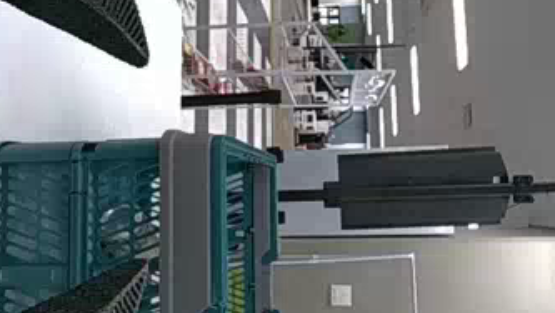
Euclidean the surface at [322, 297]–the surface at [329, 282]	0.10 m
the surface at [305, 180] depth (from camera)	2.36 m
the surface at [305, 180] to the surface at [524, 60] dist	2.24 m
